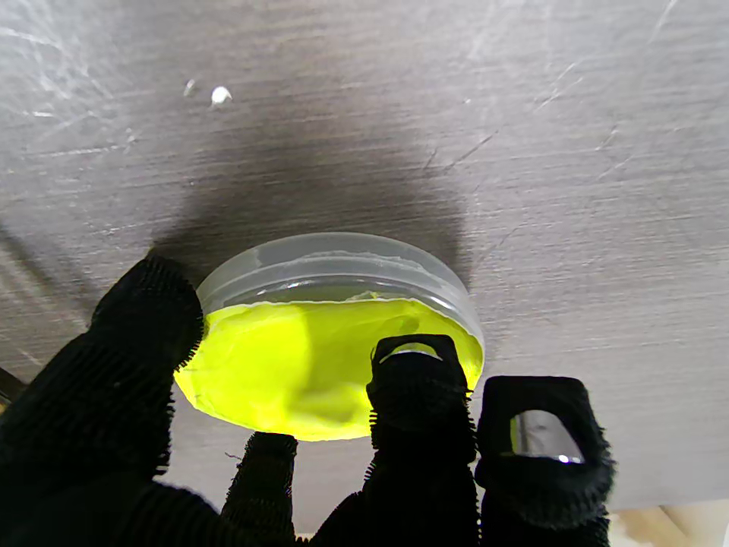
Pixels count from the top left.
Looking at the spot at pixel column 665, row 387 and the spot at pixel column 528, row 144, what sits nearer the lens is the spot at pixel column 528, row 144.
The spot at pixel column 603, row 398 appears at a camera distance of 7.3 inches.
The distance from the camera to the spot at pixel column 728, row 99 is 3.2 inches.
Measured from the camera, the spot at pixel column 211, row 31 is 2.5 inches away.
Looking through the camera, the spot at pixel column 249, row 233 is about 3.5 inches away.
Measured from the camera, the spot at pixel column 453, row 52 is 2.8 inches away.
